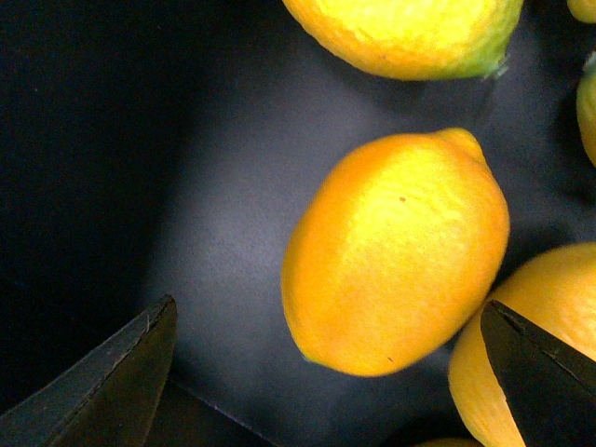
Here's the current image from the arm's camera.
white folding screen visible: No.
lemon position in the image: (x=396, y=251)
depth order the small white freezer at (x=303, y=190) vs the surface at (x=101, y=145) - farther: Not in the image.
